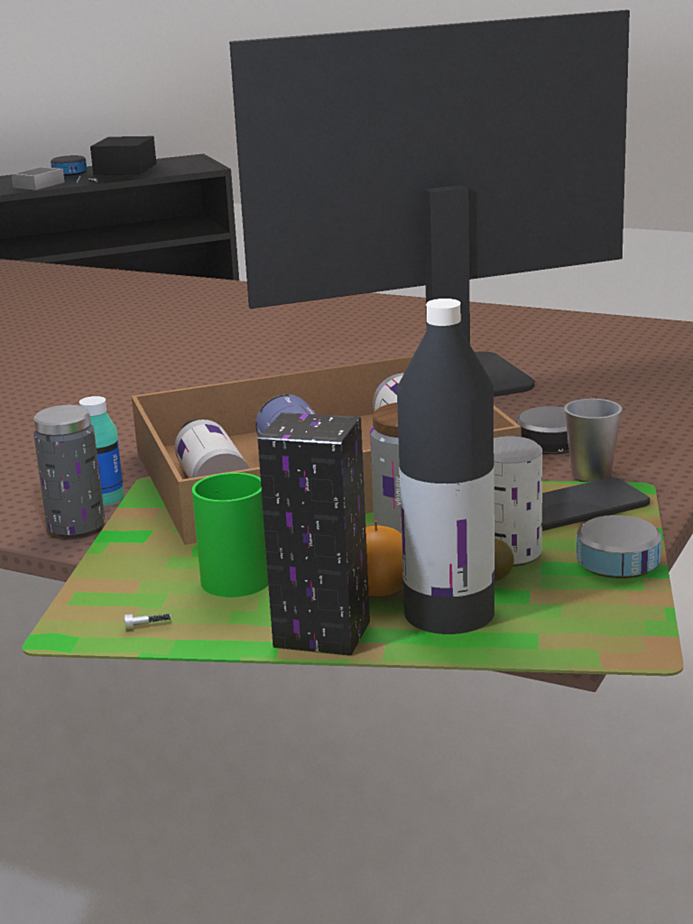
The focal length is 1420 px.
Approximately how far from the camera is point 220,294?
2.50 metres

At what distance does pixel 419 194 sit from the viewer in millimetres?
1897

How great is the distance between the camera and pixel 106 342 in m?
2.27

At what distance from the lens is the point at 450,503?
4.226 ft

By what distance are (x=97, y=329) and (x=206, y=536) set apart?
100.6cm

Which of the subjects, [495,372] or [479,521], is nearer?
[479,521]

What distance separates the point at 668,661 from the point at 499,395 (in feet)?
2.41

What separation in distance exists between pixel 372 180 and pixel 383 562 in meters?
0.68

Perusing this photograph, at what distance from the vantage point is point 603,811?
7.520 feet

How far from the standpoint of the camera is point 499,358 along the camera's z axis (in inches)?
81.57

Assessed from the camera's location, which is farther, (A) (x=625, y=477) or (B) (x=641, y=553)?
(A) (x=625, y=477)

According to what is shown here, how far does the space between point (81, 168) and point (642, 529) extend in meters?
2.33

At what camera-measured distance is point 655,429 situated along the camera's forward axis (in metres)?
1.81

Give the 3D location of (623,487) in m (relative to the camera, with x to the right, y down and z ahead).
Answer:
(0.316, 0.029, 1.618)

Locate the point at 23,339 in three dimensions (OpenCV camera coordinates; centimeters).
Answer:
(-52.6, -19.9, 230.3)

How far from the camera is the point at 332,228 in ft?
6.15

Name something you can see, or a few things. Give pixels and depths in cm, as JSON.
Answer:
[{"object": "jar", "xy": [69, 470], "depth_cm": 154.3}, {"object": "cup", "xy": [592, 437], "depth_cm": 163.0}]

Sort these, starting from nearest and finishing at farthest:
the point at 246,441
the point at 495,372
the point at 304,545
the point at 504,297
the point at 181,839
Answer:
1. the point at 304,545
2. the point at 246,441
3. the point at 495,372
4. the point at 181,839
5. the point at 504,297
